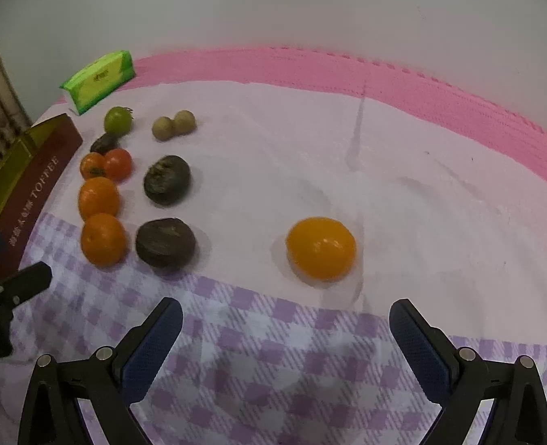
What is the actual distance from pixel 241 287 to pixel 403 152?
0.603 feet

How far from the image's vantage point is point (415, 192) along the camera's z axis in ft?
0.575

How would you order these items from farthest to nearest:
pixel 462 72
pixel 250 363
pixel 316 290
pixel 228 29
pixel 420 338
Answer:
pixel 228 29
pixel 462 72
pixel 316 290
pixel 250 363
pixel 420 338

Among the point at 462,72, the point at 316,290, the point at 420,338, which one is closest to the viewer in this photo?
the point at 420,338

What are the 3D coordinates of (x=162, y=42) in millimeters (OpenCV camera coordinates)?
(-237, -377, 386)

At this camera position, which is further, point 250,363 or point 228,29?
point 228,29

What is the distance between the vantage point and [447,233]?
0.499 feet

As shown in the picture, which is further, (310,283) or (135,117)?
(135,117)

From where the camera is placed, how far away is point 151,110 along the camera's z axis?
0.910 feet

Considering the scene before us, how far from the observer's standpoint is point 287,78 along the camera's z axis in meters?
0.298

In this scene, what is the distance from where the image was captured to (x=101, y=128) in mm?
272

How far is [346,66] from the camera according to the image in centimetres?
32.4

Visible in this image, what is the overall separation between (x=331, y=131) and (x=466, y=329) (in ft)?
0.663

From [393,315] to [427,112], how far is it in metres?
0.275

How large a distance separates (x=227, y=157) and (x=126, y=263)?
11.9 centimetres

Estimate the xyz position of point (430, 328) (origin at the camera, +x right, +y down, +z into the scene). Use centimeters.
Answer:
(5.8, 3.9, 7.3)

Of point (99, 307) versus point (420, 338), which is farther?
point (99, 307)

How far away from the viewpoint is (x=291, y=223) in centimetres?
16.6

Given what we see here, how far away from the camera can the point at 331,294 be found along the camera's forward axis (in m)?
0.137

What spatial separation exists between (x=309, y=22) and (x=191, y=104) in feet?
0.777

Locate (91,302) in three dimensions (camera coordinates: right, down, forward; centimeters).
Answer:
(-13.0, 5.5, 13.6)

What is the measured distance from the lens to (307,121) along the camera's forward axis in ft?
0.770

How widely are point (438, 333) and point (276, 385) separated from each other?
84 millimetres
